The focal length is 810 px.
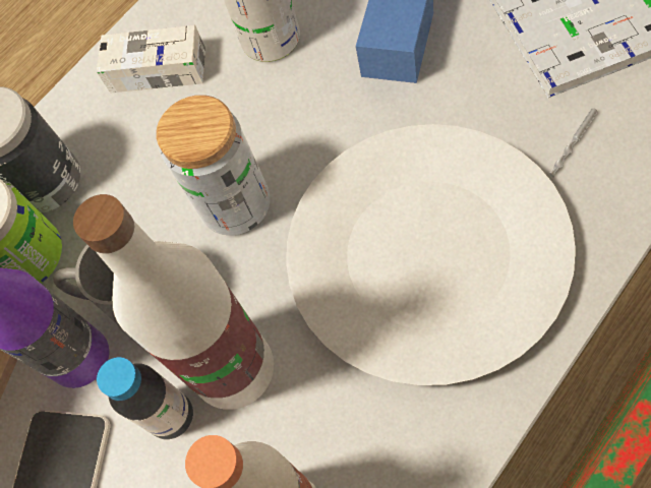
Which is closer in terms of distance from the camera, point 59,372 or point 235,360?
point 235,360

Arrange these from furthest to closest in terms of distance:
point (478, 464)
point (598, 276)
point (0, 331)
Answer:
point (598, 276) > point (478, 464) > point (0, 331)

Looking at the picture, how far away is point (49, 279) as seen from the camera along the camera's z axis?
795 mm

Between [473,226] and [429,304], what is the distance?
0.087 meters

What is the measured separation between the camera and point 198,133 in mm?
669

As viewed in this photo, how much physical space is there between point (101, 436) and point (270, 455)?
0.240m

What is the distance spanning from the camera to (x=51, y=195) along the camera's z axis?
80.4 centimetres

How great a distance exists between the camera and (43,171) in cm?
77.5

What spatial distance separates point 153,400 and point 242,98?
35.8 cm

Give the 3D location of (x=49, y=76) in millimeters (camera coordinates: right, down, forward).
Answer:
(-740, -449, 2163)

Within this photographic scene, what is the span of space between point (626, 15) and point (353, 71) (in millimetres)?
278

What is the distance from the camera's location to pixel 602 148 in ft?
2.508

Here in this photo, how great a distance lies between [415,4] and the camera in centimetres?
80.6

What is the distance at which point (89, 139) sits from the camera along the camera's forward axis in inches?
33.89

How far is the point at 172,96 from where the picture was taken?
86.9cm

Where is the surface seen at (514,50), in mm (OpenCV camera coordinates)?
(193, -199, 827)

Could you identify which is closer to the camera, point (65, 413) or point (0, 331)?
point (0, 331)

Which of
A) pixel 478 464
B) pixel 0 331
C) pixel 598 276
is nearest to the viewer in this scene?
pixel 0 331

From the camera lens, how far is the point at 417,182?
0.774 metres

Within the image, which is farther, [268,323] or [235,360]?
[268,323]

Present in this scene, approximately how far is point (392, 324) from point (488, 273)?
9.8 centimetres

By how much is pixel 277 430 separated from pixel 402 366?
122 millimetres

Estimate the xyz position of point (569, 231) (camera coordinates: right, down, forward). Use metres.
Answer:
(0.215, -0.011, 0.713)
